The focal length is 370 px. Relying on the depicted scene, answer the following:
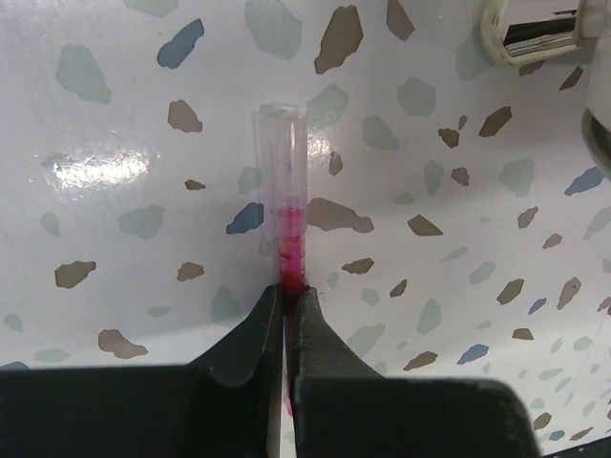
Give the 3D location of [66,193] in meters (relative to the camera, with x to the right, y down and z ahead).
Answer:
(-0.076, -0.012, 0.114)

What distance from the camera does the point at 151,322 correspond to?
144 millimetres

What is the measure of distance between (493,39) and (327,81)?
0.052m

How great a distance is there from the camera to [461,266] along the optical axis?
0.553ft

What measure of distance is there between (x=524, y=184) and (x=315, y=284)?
0.097 meters

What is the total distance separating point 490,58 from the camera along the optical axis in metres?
0.126

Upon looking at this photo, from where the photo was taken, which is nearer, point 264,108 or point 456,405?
point 456,405

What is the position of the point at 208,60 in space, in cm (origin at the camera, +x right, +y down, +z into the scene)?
(-3.0, -4.9, 10.6)

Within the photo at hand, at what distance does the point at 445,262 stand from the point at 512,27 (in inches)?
3.68

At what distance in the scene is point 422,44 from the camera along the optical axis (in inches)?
4.66

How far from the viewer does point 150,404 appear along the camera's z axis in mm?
32

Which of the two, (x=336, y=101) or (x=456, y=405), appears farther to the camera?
(x=336, y=101)

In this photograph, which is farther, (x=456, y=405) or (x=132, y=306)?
(x=132, y=306)

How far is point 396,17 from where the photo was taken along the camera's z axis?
11.3 cm

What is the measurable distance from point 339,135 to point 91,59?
75mm

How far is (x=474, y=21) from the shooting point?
0.119 m

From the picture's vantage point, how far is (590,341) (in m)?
0.225
